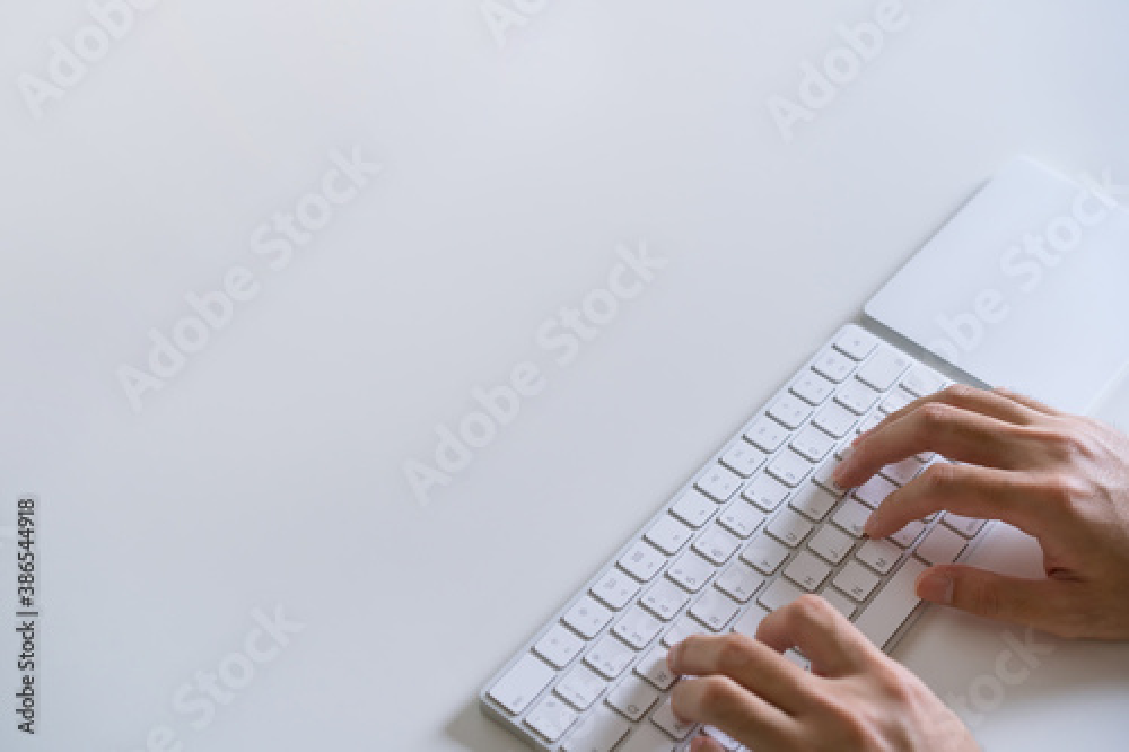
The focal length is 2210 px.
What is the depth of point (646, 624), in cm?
111.7
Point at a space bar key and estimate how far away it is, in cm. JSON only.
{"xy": [893, 604], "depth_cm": 113.9}
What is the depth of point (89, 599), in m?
1.130
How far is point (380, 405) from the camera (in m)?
1.215
